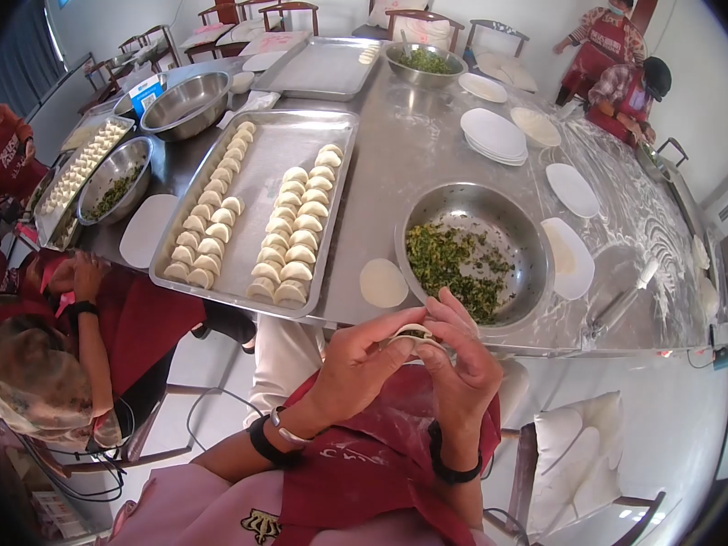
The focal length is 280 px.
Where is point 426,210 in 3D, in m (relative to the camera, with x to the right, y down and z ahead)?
(0.111, -0.111, 0.482)

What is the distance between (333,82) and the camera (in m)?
0.738

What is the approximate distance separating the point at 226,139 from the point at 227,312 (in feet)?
1.778

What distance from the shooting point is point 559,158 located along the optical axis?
67.2 cm

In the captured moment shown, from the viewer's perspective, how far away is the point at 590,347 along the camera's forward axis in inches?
17.21

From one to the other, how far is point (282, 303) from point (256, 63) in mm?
888

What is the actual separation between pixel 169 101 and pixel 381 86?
703mm

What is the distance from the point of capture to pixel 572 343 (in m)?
0.445

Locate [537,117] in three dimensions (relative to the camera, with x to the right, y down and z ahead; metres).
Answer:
(0.568, -0.501, 0.675)

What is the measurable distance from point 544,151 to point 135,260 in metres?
1.156

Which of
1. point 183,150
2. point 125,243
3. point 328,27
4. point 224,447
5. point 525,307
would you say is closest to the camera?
point 224,447

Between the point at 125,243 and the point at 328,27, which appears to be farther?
the point at 328,27

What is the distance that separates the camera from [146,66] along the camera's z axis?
776 mm

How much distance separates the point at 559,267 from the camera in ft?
1.630

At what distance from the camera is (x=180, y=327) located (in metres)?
0.599

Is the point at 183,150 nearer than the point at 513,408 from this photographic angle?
No

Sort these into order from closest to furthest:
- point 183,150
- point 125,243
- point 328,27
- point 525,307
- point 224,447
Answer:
1. point 224,447
2. point 525,307
3. point 125,243
4. point 183,150
5. point 328,27

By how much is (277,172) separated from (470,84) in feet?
2.542

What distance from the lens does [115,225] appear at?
489 millimetres

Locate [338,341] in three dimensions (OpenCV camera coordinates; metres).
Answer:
(-0.022, 0.061, 0.244)

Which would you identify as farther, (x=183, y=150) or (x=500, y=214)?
(x=183, y=150)

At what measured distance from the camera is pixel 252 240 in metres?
0.500

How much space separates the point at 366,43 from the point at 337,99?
541mm
